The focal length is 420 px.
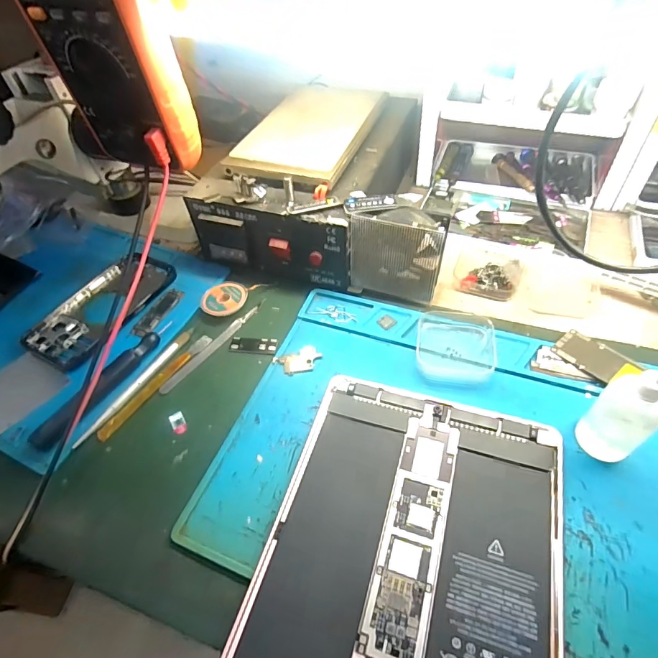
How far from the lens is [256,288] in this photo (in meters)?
0.421

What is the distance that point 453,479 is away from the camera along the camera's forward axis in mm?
287

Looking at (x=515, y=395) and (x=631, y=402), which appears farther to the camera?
(x=515, y=395)

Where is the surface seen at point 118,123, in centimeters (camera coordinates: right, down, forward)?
(-15.6, -15.3, 30.9)

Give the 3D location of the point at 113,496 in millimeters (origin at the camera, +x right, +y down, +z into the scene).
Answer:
(-157, 122, 303)

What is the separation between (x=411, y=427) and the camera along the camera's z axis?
0.315 metres

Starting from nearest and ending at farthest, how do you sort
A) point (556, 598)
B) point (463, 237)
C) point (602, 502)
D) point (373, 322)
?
point (556, 598) → point (602, 502) → point (373, 322) → point (463, 237)

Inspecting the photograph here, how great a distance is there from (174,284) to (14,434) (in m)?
0.189

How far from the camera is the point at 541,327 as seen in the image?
37.0 cm

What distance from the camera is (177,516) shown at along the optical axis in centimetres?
28.8

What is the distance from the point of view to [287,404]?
0.338 m

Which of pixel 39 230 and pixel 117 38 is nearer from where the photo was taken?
pixel 117 38

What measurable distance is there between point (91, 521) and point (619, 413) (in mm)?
358

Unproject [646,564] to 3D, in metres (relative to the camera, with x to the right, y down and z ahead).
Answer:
(0.190, 0.141, 0.250)

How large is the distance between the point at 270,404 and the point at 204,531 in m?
0.103

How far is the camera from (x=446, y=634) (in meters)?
0.232

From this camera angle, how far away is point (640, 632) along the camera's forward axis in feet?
0.753

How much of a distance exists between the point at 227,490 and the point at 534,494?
0.211 metres

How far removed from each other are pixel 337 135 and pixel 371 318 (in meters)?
0.185

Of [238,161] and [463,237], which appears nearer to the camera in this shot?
[238,161]

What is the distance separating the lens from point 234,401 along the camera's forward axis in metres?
0.344

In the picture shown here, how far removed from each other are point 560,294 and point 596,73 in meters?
0.240

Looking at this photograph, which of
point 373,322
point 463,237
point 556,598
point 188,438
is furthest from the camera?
point 463,237
